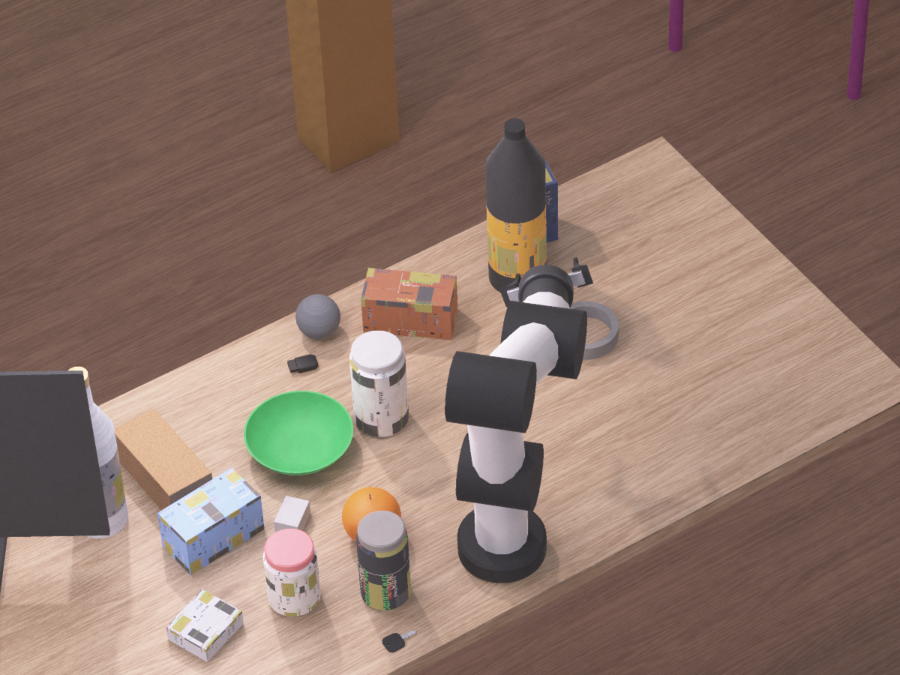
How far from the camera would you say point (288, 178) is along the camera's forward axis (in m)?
6.16

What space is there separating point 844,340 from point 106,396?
5.436ft

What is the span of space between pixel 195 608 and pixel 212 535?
0.11m

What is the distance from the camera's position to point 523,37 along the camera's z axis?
642.5cm

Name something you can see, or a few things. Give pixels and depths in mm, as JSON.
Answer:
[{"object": "block", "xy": [292, 514], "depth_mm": 4431}, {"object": "jar", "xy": [383, 560], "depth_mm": 4258}]

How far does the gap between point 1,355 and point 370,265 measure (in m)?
0.71

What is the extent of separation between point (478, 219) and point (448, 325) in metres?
1.43

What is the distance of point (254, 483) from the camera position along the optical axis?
14.788ft

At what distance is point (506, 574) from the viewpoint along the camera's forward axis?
171.34 inches

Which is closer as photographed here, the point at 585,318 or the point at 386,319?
the point at 585,318

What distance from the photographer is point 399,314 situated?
15.295 feet

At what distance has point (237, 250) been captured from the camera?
603.3 cm

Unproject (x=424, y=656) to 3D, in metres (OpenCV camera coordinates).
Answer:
(-0.034, 0.434, 4.290)

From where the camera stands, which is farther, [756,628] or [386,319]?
[756,628]

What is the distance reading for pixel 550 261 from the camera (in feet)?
15.72

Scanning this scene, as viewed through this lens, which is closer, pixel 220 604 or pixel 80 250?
pixel 220 604

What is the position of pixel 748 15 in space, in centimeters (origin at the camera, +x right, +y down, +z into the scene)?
(60.9, -65.8, 645.0)

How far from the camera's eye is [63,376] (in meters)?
4.12
